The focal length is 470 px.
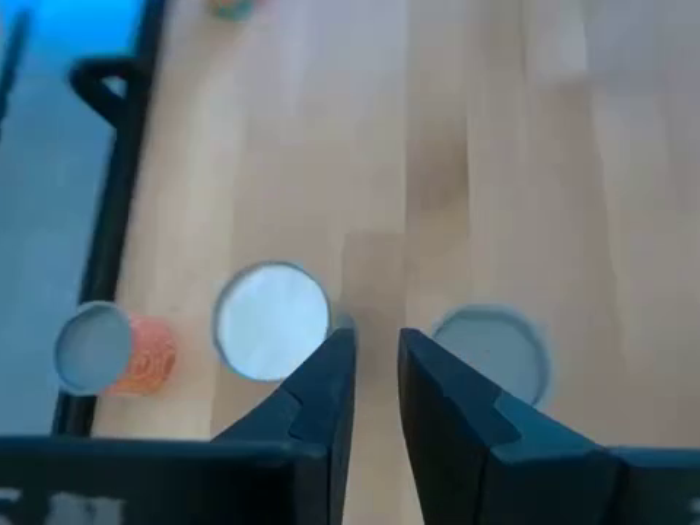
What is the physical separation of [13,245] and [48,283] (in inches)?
8.36

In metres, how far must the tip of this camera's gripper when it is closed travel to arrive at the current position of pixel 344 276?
0.252

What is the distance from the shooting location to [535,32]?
0.398 meters

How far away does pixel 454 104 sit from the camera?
39.1cm

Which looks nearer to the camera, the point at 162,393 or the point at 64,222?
the point at 162,393

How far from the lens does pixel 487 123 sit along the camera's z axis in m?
0.380

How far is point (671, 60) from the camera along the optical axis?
370mm

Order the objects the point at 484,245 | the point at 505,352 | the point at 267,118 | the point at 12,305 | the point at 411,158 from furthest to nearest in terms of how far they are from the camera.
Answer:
1. the point at 12,305
2. the point at 267,118
3. the point at 411,158
4. the point at 484,245
5. the point at 505,352

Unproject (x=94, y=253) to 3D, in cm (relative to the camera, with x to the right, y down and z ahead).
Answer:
(-21.5, -0.8, 38.6)

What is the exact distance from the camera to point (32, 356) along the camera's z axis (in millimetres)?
1353

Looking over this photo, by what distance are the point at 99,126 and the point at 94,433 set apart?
59.20 inches

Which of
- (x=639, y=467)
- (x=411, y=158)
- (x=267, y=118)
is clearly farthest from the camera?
(x=267, y=118)

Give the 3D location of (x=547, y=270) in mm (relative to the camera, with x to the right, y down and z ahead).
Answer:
(139, 6, 338)

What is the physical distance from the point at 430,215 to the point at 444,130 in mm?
74

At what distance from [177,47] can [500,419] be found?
501 mm

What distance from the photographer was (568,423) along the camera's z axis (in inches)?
12.05

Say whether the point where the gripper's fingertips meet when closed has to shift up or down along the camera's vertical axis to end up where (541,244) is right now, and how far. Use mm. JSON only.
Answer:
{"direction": "up", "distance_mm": 33}

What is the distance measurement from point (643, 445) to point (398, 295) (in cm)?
17.9

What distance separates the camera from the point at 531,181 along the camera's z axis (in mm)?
360

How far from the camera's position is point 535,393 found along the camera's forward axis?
0.243 meters

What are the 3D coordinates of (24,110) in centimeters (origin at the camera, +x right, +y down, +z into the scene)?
(-118.8, -55.6, 166.1)

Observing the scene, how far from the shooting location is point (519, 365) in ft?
0.815

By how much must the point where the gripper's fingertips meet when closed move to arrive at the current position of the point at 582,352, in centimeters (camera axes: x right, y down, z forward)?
(14.9, 4.0, 20.8)

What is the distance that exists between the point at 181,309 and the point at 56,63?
1.821 metres

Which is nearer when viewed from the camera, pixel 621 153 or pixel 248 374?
pixel 248 374

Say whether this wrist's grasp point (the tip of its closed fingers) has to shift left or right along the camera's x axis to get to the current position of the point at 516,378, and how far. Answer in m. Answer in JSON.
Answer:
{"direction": "right", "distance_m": 0.081}

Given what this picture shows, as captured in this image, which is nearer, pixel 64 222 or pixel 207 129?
pixel 207 129
